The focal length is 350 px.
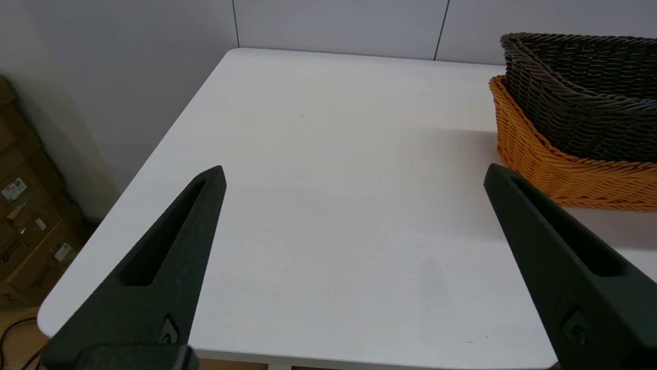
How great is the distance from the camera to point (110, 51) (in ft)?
2.287

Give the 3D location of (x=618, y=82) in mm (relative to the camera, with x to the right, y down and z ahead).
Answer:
(398, -140, 464)

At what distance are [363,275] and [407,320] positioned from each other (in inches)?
2.21

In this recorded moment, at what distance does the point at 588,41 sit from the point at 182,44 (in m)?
0.674

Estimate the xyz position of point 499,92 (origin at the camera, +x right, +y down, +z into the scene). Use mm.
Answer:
(215, -117, 431)

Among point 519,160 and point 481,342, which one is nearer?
point 481,342

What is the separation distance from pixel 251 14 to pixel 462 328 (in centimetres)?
61.8

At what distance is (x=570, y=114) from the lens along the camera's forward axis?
0.328 m

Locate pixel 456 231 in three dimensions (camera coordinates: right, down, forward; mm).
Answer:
(137, 49, 367)

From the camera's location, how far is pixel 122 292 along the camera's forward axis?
0.232ft

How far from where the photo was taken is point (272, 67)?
625 millimetres

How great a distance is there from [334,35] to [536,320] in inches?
22.58

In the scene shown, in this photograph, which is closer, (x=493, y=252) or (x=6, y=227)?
(x=493, y=252)

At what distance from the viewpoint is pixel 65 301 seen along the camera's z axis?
28.3 centimetres

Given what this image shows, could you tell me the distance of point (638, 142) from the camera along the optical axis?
0.335 metres

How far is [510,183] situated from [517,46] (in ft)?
1.228

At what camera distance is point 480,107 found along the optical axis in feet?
1.866

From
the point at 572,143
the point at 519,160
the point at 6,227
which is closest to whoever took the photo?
the point at 572,143

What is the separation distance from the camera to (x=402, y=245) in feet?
1.144

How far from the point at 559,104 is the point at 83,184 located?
1092 millimetres

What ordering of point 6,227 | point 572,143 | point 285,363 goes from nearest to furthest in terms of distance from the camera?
1. point 285,363
2. point 572,143
3. point 6,227

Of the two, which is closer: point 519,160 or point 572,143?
point 572,143

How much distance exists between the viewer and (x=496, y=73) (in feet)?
2.197
